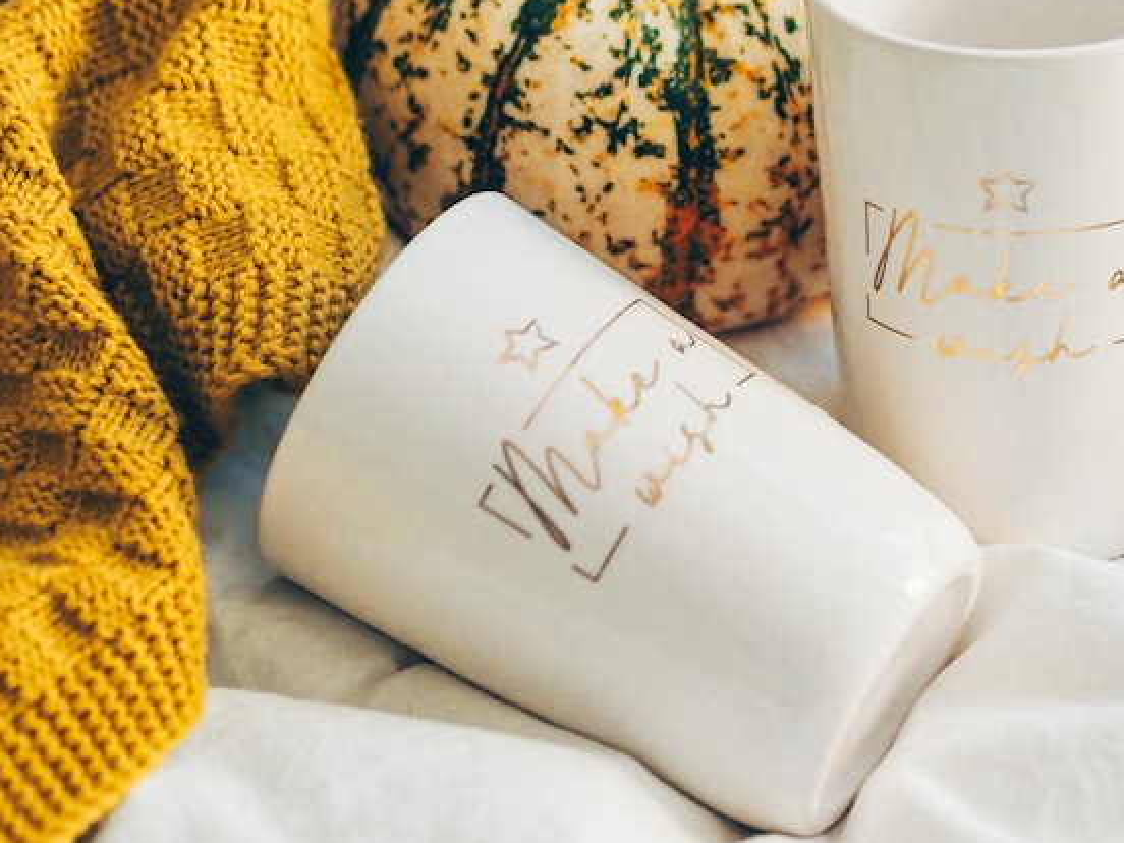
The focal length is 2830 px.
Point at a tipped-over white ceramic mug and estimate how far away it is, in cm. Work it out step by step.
Position in the image: (613, 524)
Endpoints: (332, 347), (913, 701)
Apparent span = sqrt((913 - 332)^2 + (701 - 347)^2) = 680 px
Real span ≈ 11.1 cm
Depth = focal length * real span / apparent span = 2830 * 11.1 / 680 = 46.2 cm
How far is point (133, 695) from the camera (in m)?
0.442
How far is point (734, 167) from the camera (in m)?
0.532
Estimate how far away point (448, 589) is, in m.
0.465
